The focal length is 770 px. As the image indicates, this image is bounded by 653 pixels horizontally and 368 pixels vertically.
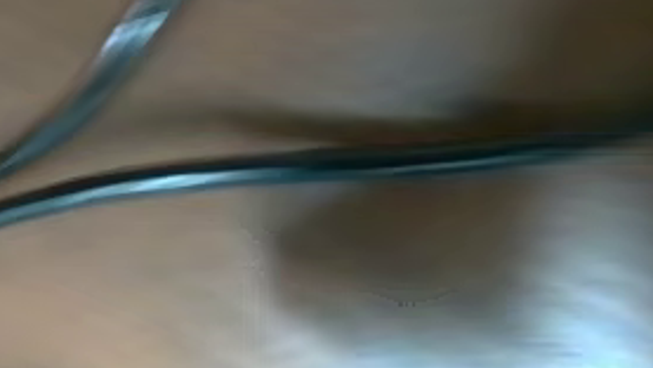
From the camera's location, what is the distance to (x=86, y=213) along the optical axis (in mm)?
144

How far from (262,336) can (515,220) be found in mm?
49

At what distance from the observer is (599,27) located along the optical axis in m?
0.09

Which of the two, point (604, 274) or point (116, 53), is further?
point (116, 53)

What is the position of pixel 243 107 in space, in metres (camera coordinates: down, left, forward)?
(-0.012, 0.013, 0.122)

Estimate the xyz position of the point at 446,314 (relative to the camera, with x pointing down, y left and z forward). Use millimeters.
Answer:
(19, -18, 111)

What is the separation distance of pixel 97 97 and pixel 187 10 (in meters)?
0.03

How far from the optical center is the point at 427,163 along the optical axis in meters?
0.11

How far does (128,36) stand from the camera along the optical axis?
131mm

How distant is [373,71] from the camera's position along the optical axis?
4.32 inches

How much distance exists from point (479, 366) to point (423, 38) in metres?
0.05

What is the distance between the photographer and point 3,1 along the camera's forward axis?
0.14m

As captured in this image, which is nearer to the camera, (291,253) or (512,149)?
(512,149)

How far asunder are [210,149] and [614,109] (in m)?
0.06

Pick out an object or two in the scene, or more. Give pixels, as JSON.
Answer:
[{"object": "black cable strand", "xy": [312, 173]}]

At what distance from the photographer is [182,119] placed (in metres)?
0.13

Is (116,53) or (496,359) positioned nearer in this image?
(496,359)

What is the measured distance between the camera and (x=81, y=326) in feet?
0.50
